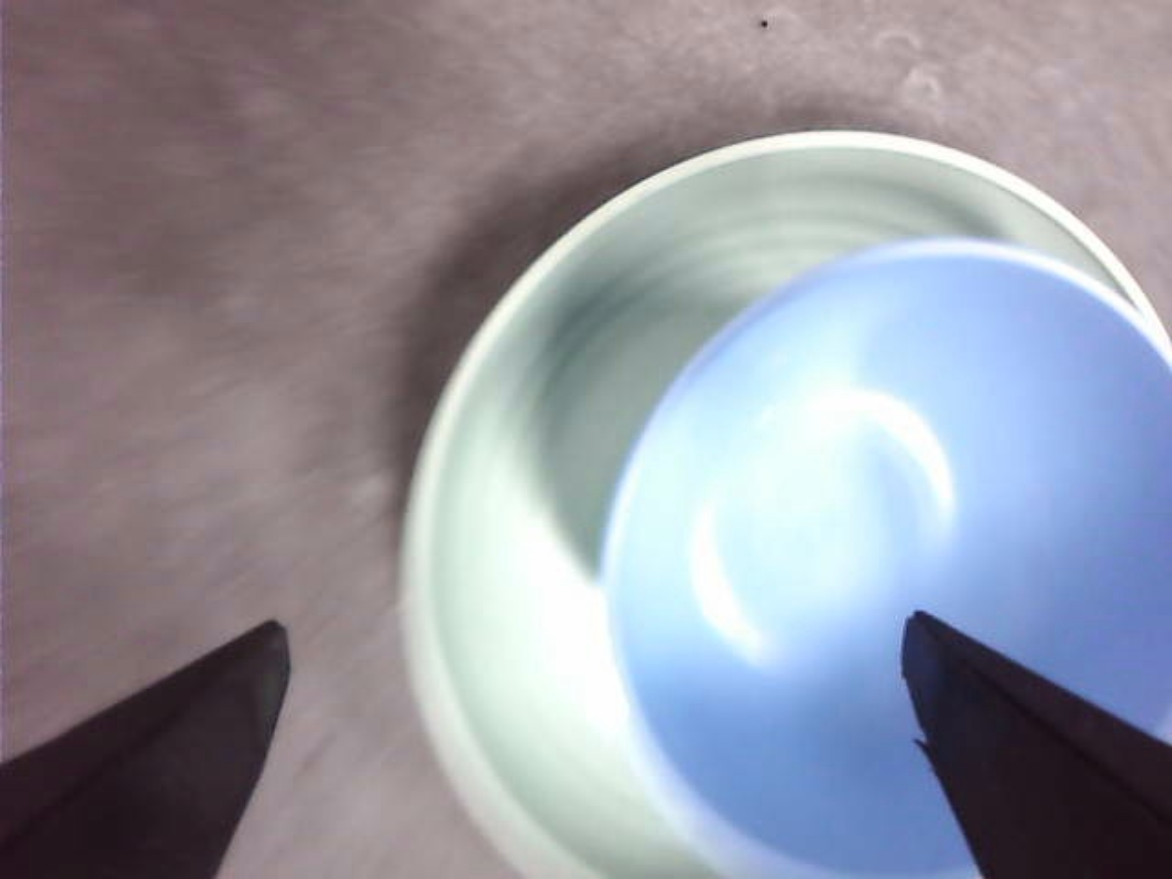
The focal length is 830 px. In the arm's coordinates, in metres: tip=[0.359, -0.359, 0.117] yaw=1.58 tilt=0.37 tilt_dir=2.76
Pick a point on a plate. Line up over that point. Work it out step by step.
Plate: pixel (546, 401)
Where the gripper would land: (557, 558)
Error right in the picture ≈ -0.003 m
Error up in the picture ≈ 0.038 m
Picture right, in the arm's axes = (cos(yaw), sin(yaw)) = (cos(1.58), sin(1.58)) = (-0.009, 1.000)
Picture up, in the arm's axes = (-sin(yaw), cos(yaw)) = (-1.000, -0.009)
Move = error right · picture right + error up · picture up = -0.003 · (-0.009, 1.000) + 0.038 · (-1.000, -0.009) = (-0.038, -0.003) m
Target = tip + move = (0.359, -0.359) + (-0.038, -0.003) = (0.321, -0.362) m
Length of the move = √((-0.038)² + (-0.003)²) = 0.038 m
Lined up before moving (within 0.02 m)? 0.038 ≥ 0.02, so no
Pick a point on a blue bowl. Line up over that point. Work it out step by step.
Blue bowl: pixel (929, 429)
Where the gripper would land: (557, 558)
Error right in the picture ≈ 0.092 m
Error up in the picture ≈ 0.031 m
Picture right, in the arm's axes = (cos(yaw), sin(yaw)) = (cos(1.58), sin(1.58)) = (-0.009, 1.000)
Picture up, in the arm's axes = (-sin(yaw), cos(yaw)) = (-1.000, -0.009)
Move = error right · picture right + error up · picture up = 0.092 · (-0.009, 1.000) + 0.031 · (-1.000, -0.009) = (-0.032, 0.092) m
Target = tip + move = (0.359, -0.359) + (-0.032, 0.092) = (0.327, -0.267) m
Length of the move = √((-0.032)² + 0.092²) = 0.097 m
Lined up before moving (within 0.02 m)? 0.097 ≥ 0.02, so no
